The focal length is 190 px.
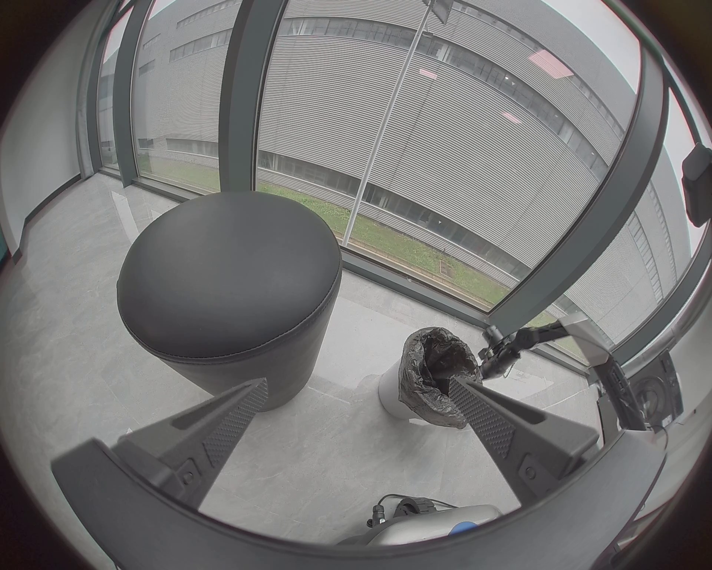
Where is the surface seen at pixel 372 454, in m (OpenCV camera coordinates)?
(0.048, 0.482, 0.437)

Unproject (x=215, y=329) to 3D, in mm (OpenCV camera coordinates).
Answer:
(-123, 39, 143)

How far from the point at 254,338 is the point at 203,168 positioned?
4.016 feet

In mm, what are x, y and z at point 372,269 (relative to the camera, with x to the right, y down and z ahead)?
(78, -72, 894)

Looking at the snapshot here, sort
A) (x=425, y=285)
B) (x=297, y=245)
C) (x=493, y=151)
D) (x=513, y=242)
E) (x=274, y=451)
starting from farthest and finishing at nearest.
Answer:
(x=425, y=285)
(x=513, y=242)
(x=493, y=151)
(x=274, y=451)
(x=297, y=245)

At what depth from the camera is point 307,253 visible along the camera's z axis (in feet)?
0.779

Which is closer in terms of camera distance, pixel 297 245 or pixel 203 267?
pixel 203 267

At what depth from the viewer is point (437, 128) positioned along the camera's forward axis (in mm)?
497

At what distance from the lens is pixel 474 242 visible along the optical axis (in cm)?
71.7

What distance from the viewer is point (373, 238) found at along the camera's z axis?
33.41 inches

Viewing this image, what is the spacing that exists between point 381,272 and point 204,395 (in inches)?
32.30

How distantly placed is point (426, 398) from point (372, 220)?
676 mm

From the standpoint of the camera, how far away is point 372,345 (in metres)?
0.686

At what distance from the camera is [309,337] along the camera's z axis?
0.223 meters

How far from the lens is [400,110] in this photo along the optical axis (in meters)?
0.489

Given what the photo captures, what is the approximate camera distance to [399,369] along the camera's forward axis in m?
0.434

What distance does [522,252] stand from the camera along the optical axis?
0.670 meters

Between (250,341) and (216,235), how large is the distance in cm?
15.1

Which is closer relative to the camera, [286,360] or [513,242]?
[286,360]

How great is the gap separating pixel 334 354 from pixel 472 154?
32.74 inches

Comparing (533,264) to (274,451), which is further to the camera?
(533,264)

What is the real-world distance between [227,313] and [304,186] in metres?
0.764

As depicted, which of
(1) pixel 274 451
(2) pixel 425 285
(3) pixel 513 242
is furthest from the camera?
(2) pixel 425 285
